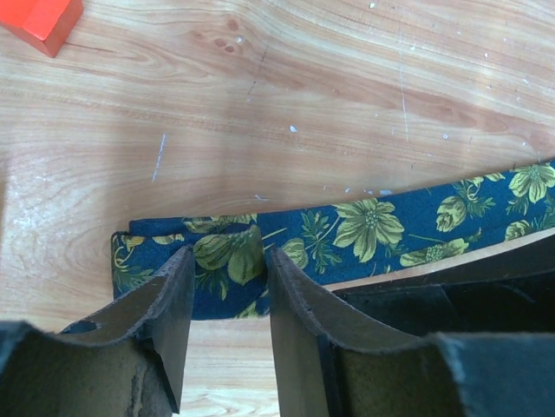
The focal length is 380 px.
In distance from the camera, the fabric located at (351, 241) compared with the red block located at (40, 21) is farther.
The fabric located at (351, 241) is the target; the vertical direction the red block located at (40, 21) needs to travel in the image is down.
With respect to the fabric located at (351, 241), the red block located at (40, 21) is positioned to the left in the frame.
